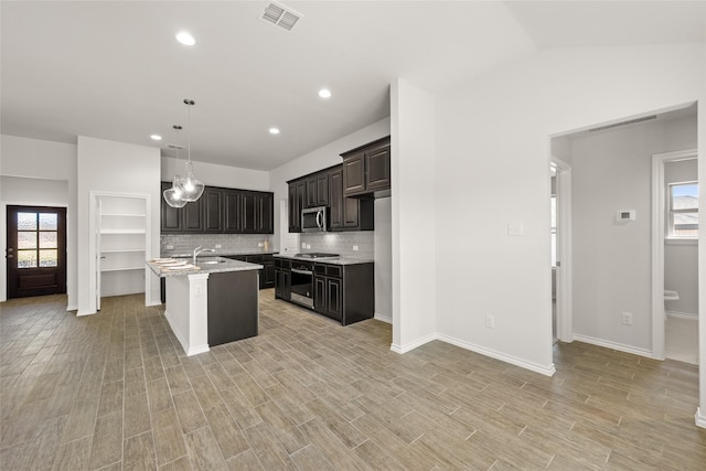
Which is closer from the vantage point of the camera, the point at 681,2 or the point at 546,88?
the point at 681,2

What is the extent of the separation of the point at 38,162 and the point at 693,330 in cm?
1049

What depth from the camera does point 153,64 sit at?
2.94 meters

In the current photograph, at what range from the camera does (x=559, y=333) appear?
3.55m

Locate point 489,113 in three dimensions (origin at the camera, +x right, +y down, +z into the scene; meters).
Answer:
(1.47, -1.33, 3.17)

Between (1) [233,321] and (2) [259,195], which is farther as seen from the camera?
(2) [259,195]

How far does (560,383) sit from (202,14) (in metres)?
4.25

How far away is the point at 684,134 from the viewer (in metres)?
2.92

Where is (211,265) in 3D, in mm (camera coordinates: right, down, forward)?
(-1918, 403, 3963)

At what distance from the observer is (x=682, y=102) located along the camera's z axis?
2107 mm

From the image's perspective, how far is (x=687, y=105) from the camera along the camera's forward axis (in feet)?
6.93

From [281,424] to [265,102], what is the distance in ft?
11.8

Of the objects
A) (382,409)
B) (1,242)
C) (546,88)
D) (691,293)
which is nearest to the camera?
(382,409)

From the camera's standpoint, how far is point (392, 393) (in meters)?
2.44

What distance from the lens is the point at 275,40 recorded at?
8.52 feet

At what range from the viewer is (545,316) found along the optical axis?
109 inches

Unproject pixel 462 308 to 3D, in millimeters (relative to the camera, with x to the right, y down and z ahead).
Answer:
(1281, 850, 3420)

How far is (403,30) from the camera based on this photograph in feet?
8.23

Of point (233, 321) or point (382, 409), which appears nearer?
point (382, 409)

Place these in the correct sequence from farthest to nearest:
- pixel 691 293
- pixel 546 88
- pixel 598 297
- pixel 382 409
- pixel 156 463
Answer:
1. pixel 691 293
2. pixel 598 297
3. pixel 546 88
4. pixel 382 409
5. pixel 156 463

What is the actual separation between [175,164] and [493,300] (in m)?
6.73

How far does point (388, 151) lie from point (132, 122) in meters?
3.91

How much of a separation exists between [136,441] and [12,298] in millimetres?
6944
